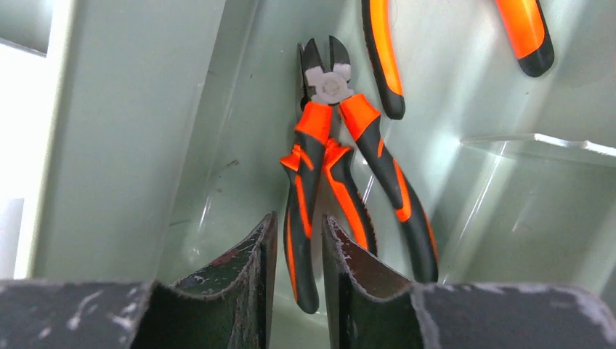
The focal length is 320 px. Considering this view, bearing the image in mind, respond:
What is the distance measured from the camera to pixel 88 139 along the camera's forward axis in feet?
0.226

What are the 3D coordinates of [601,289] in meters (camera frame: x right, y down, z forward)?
(0.095, 0.037, 0.101)

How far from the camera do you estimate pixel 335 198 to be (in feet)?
0.661

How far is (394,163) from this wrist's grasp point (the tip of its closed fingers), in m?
0.068

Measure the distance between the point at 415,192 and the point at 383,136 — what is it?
0.041 m

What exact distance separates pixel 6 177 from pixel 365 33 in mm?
176

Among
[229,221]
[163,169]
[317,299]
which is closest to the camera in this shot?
[163,169]

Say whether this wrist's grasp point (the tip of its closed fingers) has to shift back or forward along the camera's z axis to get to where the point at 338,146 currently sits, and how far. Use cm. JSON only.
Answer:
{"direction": "forward", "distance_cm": 3.8}

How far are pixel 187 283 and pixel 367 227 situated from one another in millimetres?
133

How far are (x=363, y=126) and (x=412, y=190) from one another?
0.047 metres

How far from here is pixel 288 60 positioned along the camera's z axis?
0.696 feet

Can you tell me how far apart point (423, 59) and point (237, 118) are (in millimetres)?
129

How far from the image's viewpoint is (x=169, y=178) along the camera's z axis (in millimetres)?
100

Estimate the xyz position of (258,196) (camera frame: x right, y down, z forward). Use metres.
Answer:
(-0.035, 0.014, 0.227)

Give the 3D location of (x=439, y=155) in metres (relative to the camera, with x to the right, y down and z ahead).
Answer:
(0.081, -0.013, 0.194)

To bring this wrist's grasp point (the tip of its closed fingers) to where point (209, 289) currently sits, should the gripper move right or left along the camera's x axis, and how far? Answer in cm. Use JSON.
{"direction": "left", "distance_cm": 1.7}

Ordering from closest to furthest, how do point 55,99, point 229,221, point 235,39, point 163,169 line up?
point 55,99
point 163,169
point 235,39
point 229,221

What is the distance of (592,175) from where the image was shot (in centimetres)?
11.9

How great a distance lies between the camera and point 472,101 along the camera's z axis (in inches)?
7.34

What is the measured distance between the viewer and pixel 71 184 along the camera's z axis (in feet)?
0.225

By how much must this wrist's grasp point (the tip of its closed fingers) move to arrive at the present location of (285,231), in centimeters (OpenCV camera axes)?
(-0.9, 1.0, 2.8)

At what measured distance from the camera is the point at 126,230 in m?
0.089

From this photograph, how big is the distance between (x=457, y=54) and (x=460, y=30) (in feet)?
0.044

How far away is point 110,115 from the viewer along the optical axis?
7.2 cm

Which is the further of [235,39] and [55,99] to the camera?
[235,39]

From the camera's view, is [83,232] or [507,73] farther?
[507,73]

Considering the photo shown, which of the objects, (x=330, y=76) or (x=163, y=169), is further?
(x=330, y=76)
